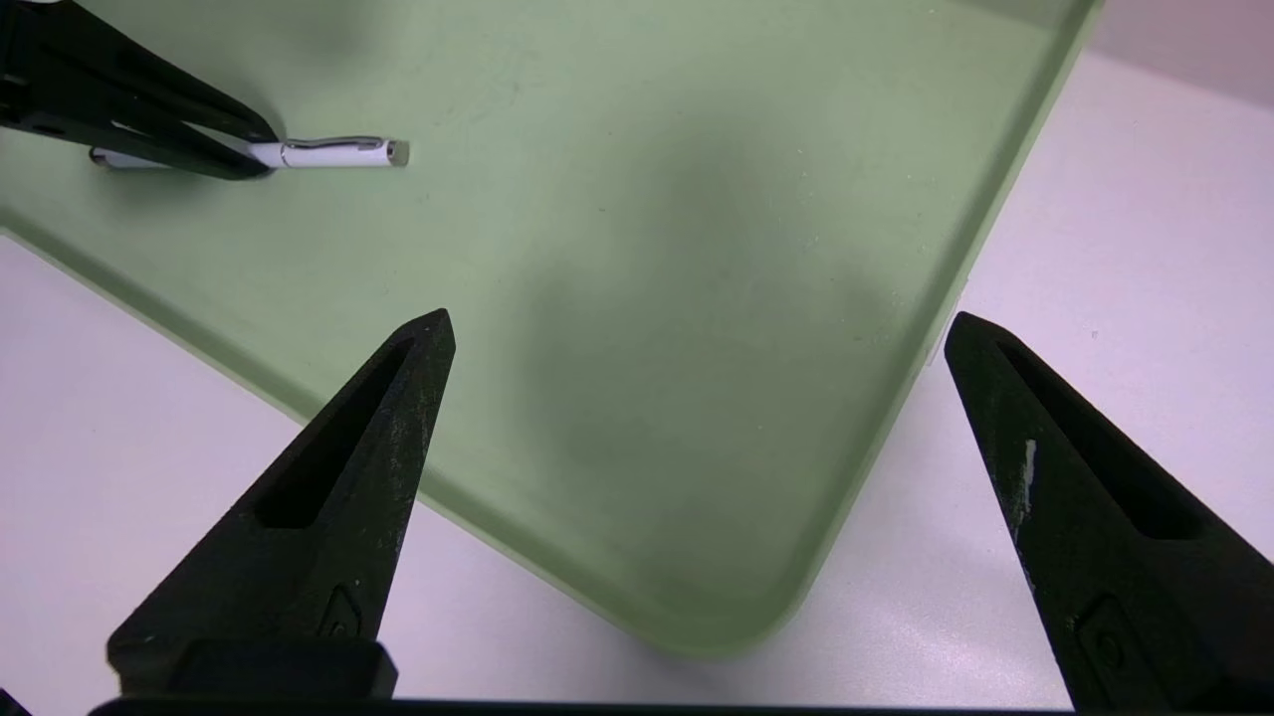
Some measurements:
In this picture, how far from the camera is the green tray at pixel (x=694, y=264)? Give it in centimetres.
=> 21.0 cm.
